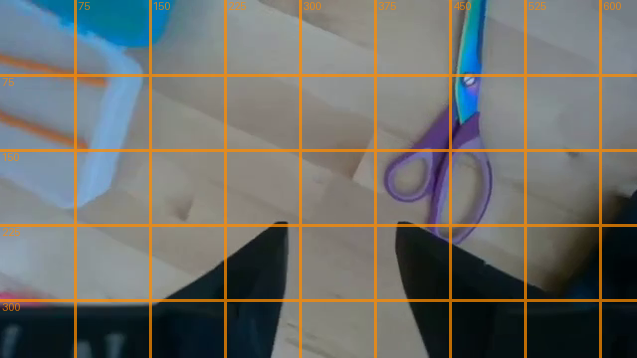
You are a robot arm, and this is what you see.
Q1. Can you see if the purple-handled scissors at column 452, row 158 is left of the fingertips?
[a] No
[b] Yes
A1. [a]

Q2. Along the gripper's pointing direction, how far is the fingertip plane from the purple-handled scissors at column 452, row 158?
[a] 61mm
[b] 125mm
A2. [b]

